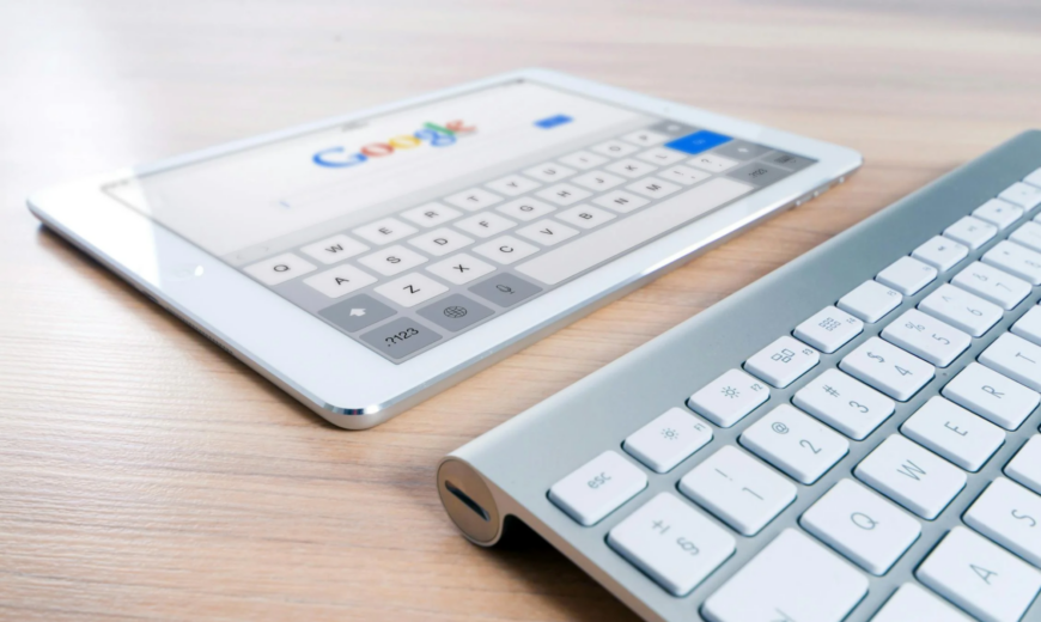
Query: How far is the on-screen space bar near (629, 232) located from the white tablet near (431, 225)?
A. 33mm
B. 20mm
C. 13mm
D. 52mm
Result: D
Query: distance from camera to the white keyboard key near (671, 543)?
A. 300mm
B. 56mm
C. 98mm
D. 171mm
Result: D
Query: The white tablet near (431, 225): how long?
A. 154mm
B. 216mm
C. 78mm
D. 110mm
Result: B
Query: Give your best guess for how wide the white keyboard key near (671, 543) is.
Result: 14mm
